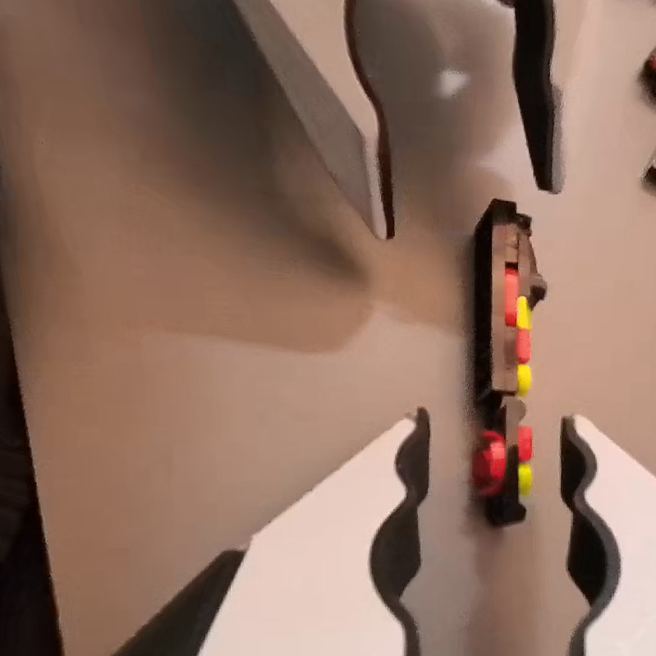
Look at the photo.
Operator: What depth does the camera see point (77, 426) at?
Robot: Close to 15.8cm.
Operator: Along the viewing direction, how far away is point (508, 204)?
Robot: 17.1cm from the camera.
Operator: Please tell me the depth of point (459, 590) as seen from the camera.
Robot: 14.8cm from the camera.
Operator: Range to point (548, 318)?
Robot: Point (548, 318) sits about 17.4cm away.
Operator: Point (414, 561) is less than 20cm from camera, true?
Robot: yes
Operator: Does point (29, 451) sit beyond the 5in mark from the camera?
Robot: yes
